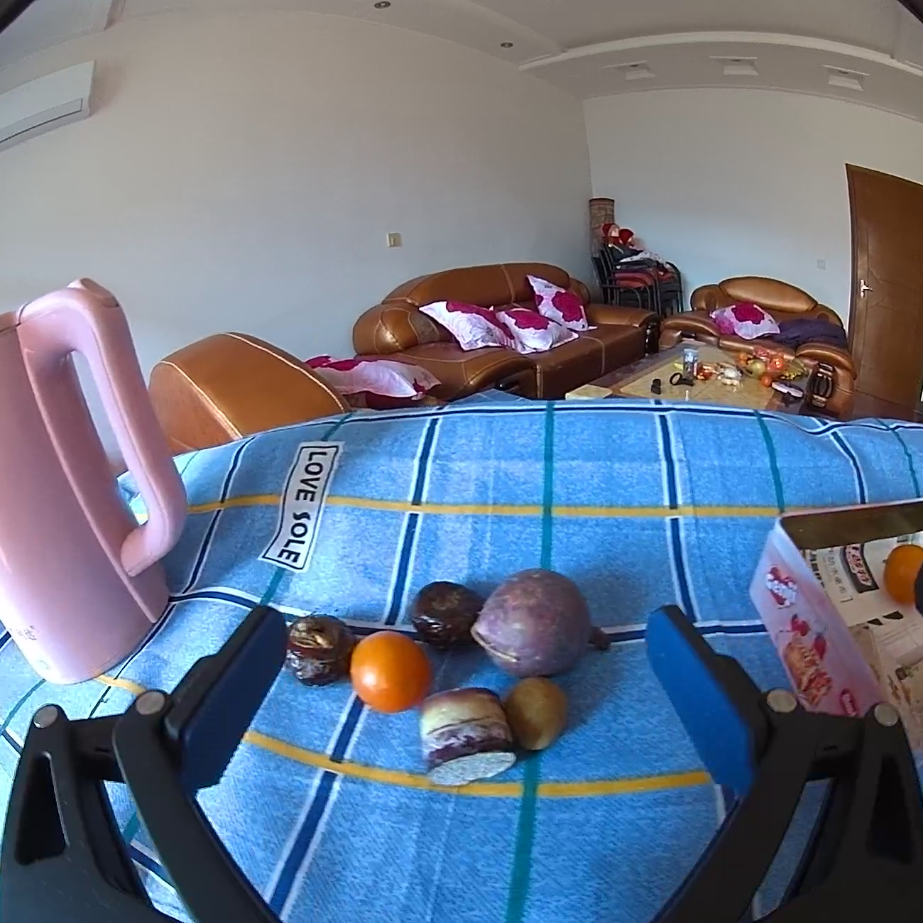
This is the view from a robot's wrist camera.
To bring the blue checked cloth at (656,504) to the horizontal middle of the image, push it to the left.
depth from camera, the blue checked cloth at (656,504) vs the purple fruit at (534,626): farther
